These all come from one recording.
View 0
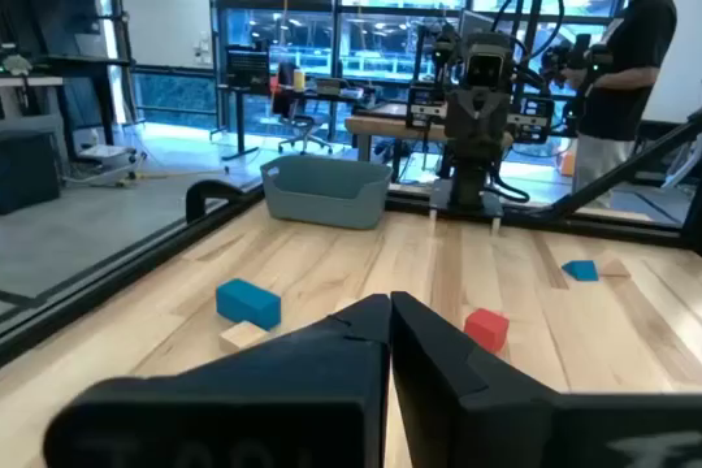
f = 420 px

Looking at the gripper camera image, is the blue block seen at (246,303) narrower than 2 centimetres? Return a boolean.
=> False
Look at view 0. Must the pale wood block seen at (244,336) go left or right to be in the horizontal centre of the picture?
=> right
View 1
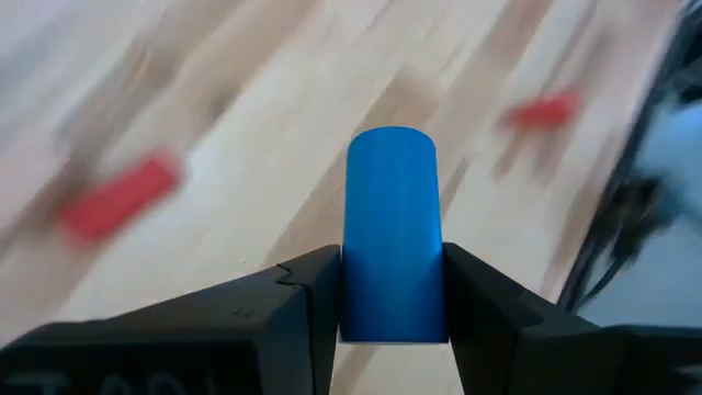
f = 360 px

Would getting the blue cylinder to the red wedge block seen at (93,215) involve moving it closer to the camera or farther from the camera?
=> farther
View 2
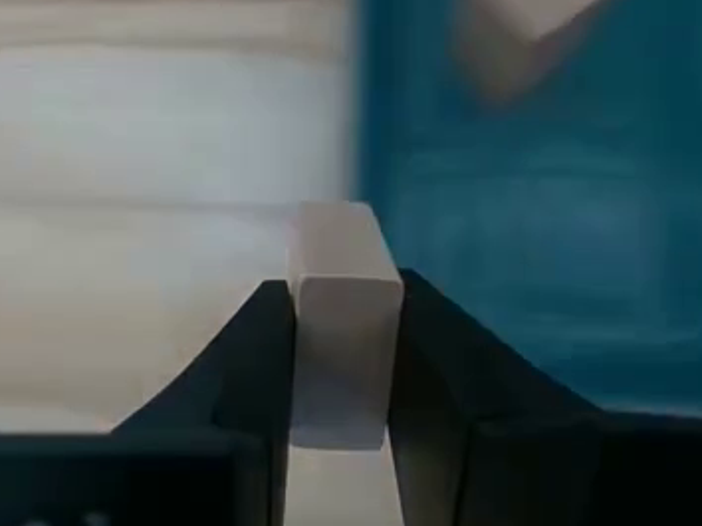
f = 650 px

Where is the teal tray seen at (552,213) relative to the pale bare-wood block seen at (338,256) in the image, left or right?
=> right
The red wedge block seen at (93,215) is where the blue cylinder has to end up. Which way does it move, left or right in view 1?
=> left
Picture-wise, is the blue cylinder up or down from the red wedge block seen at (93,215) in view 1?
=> down
